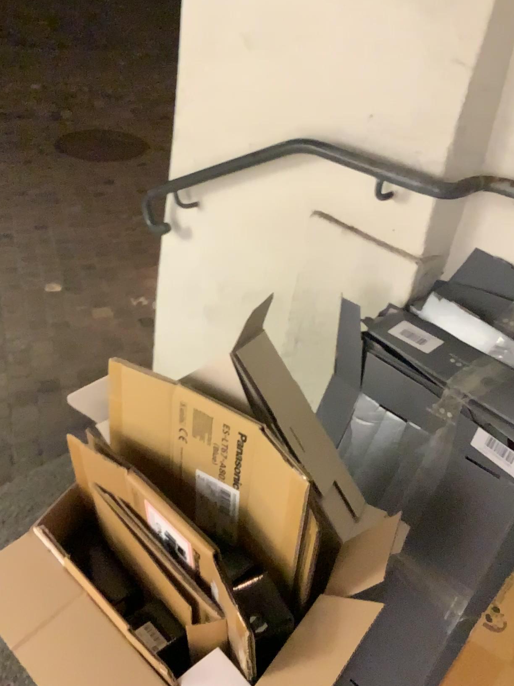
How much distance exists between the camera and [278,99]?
5.34 ft

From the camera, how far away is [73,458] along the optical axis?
1131 millimetres

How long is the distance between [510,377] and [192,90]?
118 cm

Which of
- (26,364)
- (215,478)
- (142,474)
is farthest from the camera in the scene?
(26,364)

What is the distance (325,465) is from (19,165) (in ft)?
14.6

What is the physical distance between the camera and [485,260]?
147cm

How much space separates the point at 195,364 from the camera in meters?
2.16

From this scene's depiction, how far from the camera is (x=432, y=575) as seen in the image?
49.2 inches

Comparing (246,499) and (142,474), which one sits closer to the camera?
(246,499)

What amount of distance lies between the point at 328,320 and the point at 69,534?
32.3 inches

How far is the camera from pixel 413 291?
1478 millimetres

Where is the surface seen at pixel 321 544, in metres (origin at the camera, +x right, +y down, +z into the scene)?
(0.11, 0.33, 1.08)

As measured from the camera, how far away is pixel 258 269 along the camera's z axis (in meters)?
1.82

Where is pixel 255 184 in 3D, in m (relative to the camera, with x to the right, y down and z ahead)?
(0.00, -0.41, 1.76)

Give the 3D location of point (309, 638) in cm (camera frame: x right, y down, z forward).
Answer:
(7, 39, 88)

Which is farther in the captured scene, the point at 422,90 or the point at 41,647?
the point at 422,90

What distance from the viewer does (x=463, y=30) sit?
124cm

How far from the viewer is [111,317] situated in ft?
10.9

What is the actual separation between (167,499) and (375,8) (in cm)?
105

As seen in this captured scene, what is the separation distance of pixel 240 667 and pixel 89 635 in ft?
0.70

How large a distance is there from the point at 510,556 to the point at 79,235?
3.46 metres

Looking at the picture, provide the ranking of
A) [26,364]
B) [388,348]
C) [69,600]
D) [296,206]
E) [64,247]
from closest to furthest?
1. [69,600]
2. [388,348]
3. [296,206]
4. [26,364]
5. [64,247]

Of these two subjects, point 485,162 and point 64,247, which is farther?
point 64,247
